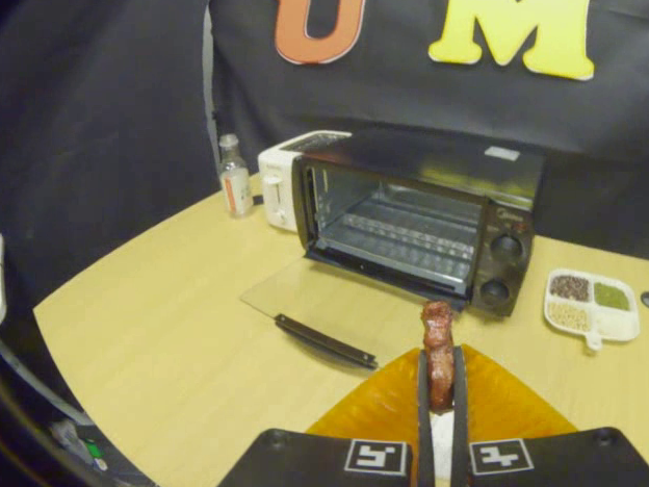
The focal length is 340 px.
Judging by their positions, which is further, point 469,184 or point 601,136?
point 601,136

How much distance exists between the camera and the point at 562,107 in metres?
0.48

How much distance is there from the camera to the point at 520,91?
0.52 m

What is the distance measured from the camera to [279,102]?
856 millimetres

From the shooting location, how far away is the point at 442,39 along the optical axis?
1.824ft

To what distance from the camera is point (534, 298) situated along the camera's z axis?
428 millimetres

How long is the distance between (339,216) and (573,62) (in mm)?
580

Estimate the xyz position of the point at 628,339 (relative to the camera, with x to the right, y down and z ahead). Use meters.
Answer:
(0.392, 0.171, 0.297)

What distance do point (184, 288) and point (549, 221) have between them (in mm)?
765

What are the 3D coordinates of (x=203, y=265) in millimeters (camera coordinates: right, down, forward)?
(-236, 50, 607)

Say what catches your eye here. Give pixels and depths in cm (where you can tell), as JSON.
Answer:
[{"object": "small bottle", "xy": [234, 177], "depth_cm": 68.8}, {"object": "toaster oven", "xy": [420, 219], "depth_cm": 59.3}, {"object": "wooden table", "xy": [163, 359]}, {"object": "orange plate", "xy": [497, 409], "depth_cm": 8.5}, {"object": "divided white dish", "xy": [591, 307], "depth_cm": 36.5}]

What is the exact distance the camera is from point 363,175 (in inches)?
16.84

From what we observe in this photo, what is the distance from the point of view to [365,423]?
0.09 m

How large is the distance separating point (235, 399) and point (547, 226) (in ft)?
2.37

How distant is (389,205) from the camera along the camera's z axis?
643mm

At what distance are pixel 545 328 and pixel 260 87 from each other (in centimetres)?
95.3

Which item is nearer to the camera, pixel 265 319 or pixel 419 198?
pixel 265 319

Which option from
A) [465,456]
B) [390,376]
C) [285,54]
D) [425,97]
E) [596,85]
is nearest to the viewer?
[465,456]
